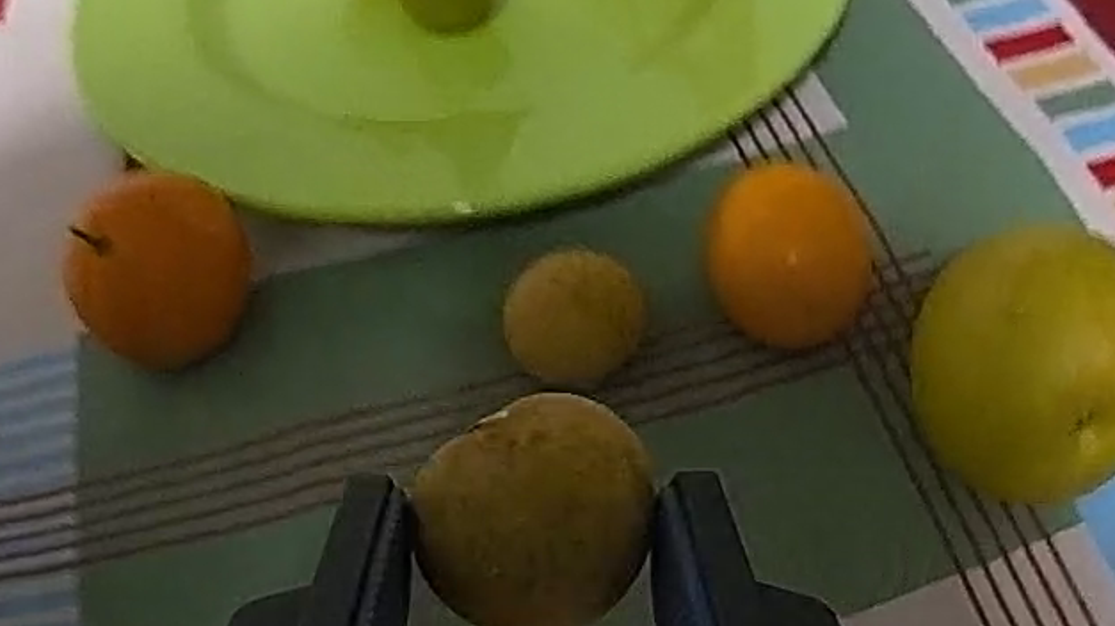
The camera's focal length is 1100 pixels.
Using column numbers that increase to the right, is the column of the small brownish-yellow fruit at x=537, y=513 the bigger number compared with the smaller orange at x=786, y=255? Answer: No.
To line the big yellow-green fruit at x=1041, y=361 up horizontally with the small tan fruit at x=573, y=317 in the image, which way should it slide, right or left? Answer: Left.
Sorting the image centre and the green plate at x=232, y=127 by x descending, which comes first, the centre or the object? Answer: The centre.
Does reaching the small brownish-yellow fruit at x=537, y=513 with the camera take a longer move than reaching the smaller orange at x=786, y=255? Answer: No.
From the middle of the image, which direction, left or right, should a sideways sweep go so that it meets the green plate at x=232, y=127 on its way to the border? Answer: Left.
